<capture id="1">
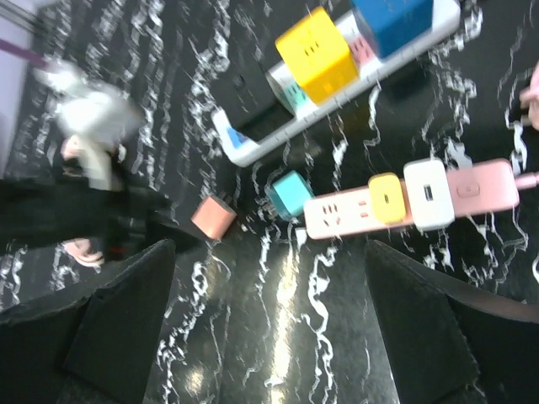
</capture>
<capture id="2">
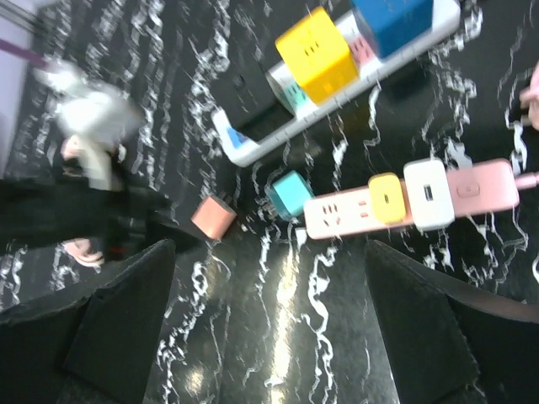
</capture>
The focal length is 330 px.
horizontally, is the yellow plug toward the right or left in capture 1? right
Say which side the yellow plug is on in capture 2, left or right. right
